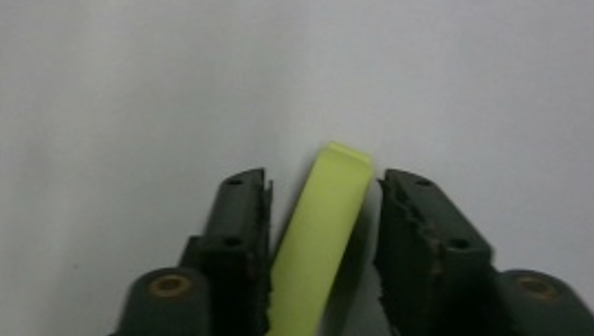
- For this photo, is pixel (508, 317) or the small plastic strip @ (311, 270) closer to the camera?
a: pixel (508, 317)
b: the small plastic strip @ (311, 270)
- a
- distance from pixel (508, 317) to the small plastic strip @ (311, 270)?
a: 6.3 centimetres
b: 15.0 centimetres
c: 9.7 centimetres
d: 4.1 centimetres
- d
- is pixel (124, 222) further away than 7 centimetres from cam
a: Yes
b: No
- a
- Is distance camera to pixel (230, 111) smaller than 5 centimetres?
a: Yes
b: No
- b
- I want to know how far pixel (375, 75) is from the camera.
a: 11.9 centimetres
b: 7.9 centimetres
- a
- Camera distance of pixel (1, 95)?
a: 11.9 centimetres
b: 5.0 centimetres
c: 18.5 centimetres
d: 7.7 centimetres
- a
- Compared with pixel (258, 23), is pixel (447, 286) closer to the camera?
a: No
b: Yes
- b
